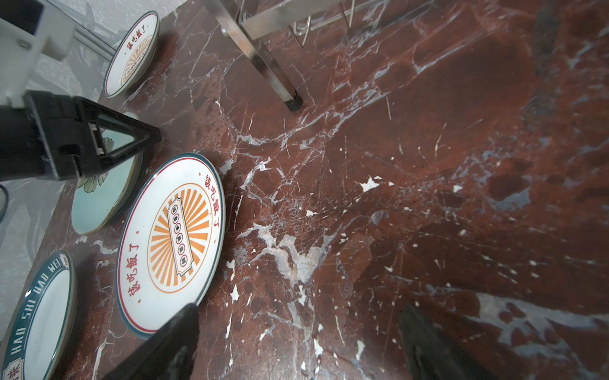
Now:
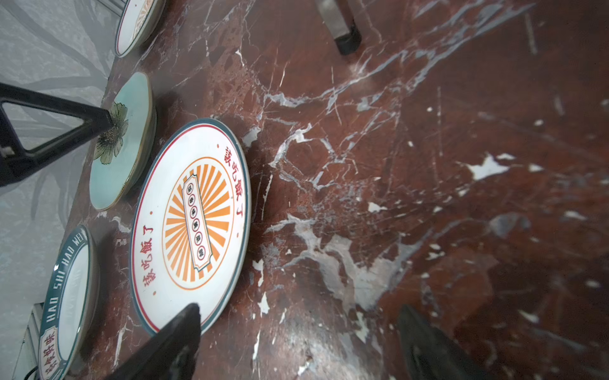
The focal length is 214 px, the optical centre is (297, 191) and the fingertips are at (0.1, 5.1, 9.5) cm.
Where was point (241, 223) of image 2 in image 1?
[218, 232]
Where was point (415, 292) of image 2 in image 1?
[332, 265]
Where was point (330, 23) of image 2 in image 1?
[280, 92]
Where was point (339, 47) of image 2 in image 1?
[288, 106]
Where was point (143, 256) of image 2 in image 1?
[128, 270]
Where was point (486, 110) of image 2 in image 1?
[369, 151]
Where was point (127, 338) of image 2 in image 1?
[107, 351]
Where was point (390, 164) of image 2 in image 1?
[319, 184]
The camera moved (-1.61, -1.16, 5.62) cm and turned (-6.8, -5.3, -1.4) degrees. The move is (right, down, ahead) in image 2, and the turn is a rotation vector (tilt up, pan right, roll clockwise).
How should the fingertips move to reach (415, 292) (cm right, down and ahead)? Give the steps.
Match in image 1: (332, 265)
Lens distortion: small
Without the rotation = (332, 265) rotated by (6.8, 5.3, 1.4) degrees = (350, 240)
Parallax in x = 350 - 415 = -65 px
Pixels from centre = 350 - 297 = 53 px
Depth = (focal length * move right - pixels from centre * move ahead) / parallax = (214 * (-1.61) - 53 * 5.62) / (-65) = (-344.54 - 297.86) / (-65) = -642.4 / (-65) = 9.9 cm
Right of the camera ≈ 5.5 cm
Down from the camera ≈ 4.4 cm
From the fingertips = (right, down, depth) - fingertips = (5.5, 4.4, 9.9) - (0.1, 5.1, 9.5) = (5.4, -0.7, 0.4) cm
Between the fingers? no
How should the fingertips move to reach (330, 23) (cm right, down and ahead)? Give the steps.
Match in image 1: (280, 92)
Lens distortion: small
Without the rotation = (280, 92) rotated by (6.8, 5.3, 1.4) degrees = (302, 59)
Parallax in y = 59 - 23 = 36 px
Pixels from centre = 59 - 191 = -132 px
Depth = (focal length * move down - pixels from centre * move ahead) / parallax = (214 * (-1.16) - (-132) * 5.62) / 36 = (-248.24 - (-741.84)) / 36 = 493.6 / 36 = 13.7 cm
Right of the camera ≈ 2.1 cm
Down from the camera ≈ -10.0 cm
From the fingertips = (right, down, depth) - fingertips = (2.1, -10.0, 13.7) - (0.1, 5.1, 9.5) = (2.0, -15.1, 4.2) cm
Between the fingers? no
